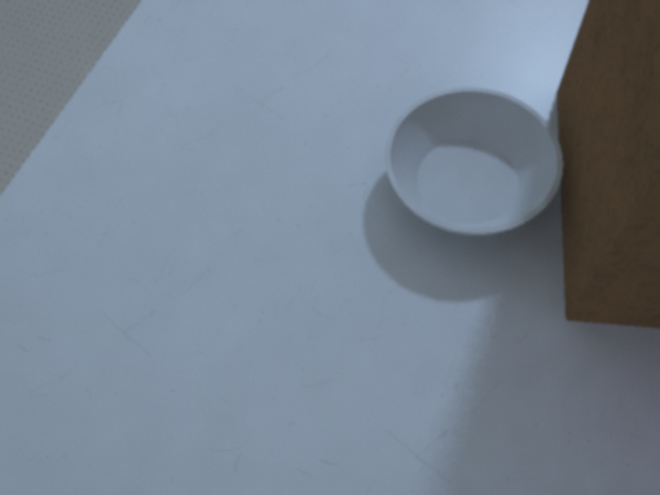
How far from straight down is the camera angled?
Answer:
28°.
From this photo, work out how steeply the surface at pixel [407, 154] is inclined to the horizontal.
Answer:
52°.
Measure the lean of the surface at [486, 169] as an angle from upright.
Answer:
90°.
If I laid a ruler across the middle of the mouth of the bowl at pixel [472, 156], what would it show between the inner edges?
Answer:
0.085 m.
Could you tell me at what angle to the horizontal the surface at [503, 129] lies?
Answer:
51°.
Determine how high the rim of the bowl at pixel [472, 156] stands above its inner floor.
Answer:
0.023 m.
